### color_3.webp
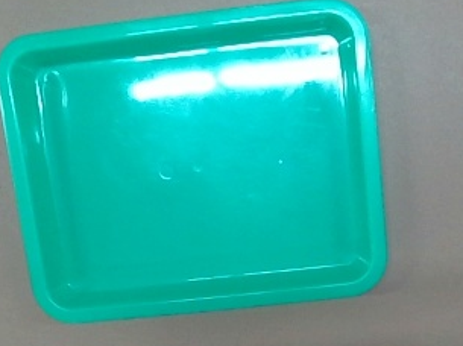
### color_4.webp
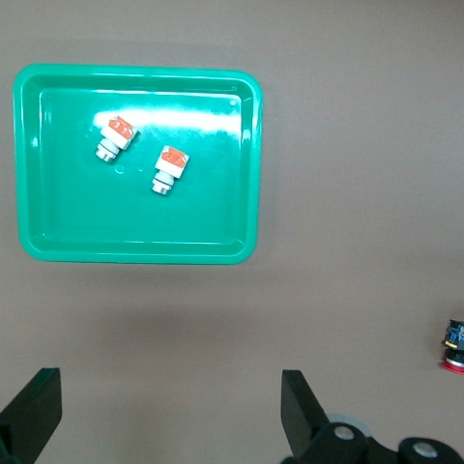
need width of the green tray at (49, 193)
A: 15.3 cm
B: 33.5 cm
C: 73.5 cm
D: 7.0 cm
B
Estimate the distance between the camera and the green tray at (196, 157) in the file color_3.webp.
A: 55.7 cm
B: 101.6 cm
A
